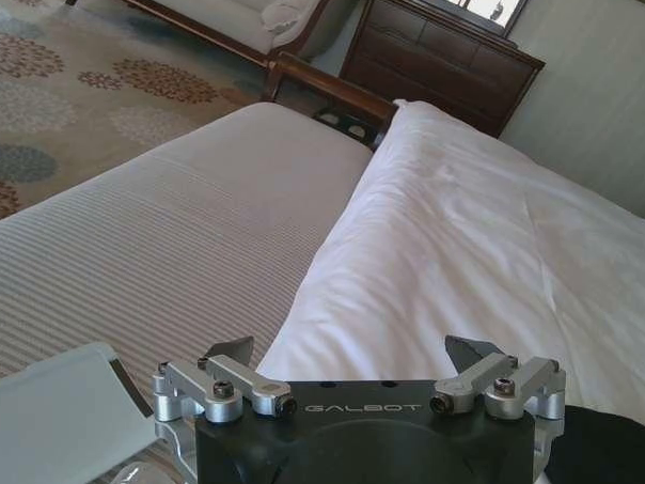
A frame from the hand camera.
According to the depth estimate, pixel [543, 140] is 3.15m from the camera.
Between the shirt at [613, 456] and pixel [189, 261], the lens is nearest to the shirt at [613, 456].
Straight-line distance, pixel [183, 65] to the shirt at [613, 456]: 2.97m.
